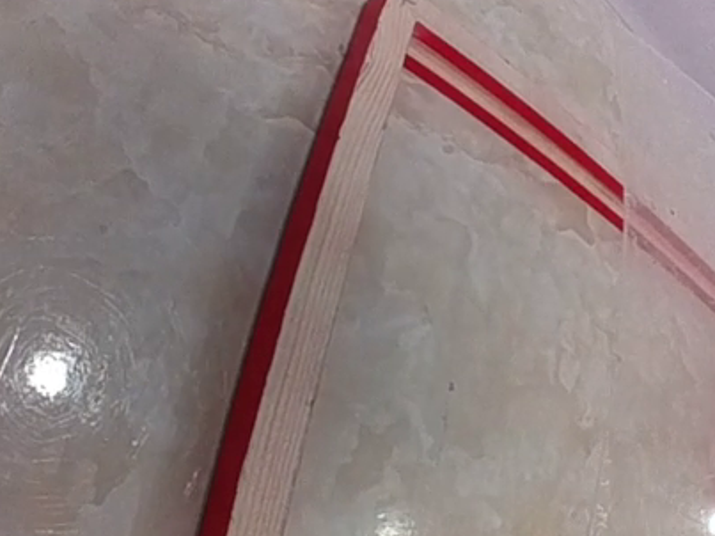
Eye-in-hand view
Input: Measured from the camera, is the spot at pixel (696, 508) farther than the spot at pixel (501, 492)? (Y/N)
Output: Y
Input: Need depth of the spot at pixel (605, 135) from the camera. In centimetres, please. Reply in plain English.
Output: From the viewpoint of this photo, the spot at pixel (605, 135) is 32.8 centimeters away.
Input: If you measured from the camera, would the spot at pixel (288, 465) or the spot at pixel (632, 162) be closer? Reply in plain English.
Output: In the depth comparison of the spot at pixel (288, 465) and the spot at pixel (632, 162), the closer one is the spot at pixel (288, 465).
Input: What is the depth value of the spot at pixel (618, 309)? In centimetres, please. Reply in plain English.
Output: The spot at pixel (618, 309) lies at roughly 29.5 centimeters from the camera.
